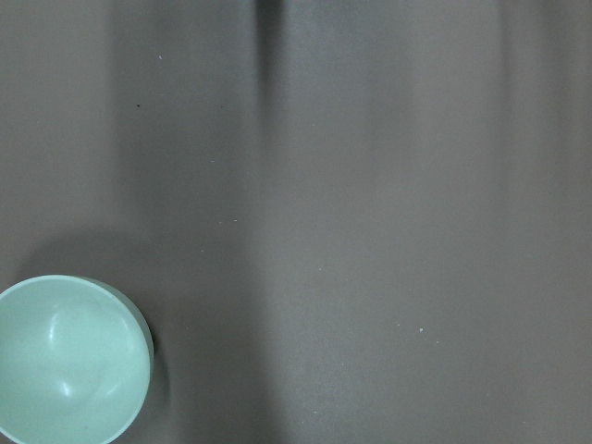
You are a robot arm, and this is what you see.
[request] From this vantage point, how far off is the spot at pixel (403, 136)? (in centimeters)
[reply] 35.3
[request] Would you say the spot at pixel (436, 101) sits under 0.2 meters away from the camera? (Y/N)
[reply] N
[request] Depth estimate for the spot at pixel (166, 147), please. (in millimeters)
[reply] 355
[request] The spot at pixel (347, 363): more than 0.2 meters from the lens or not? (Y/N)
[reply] Y
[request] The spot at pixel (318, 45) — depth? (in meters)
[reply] 0.350
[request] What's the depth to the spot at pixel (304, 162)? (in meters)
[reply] 0.355
